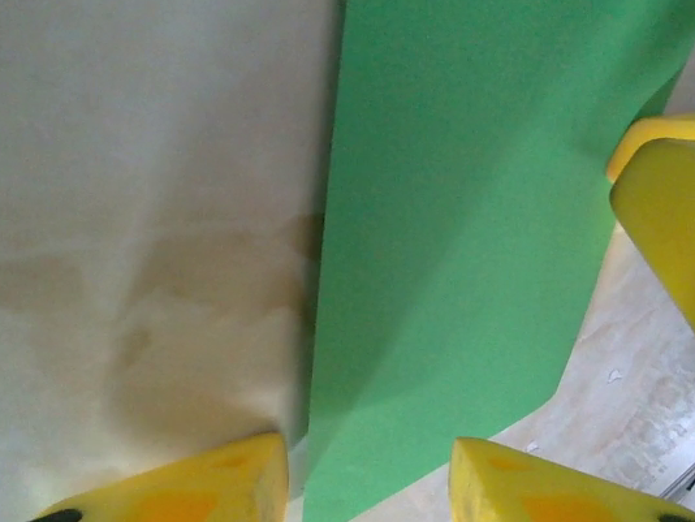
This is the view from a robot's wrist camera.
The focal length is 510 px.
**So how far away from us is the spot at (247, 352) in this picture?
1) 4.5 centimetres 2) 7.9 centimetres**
2) 7.9 centimetres

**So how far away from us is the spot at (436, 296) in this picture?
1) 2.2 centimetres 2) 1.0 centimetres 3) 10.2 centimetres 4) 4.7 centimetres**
3) 10.2 centimetres

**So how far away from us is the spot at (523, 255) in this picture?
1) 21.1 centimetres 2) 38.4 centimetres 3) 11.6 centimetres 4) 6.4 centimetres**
3) 11.6 centimetres

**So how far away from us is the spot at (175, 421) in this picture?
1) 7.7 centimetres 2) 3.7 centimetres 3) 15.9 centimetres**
1) 7.7 centimetres

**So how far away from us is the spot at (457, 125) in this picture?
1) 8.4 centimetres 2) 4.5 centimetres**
1) 8.4 centimetres

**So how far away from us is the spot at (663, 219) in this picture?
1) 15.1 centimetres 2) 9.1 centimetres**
2) 9.1 centimetres

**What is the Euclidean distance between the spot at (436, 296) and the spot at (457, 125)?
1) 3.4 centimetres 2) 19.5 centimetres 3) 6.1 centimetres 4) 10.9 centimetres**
1) 3.4 centimetres

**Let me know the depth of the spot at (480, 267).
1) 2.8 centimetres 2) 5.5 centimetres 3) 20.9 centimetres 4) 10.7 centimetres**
4) 10.7 centimetres

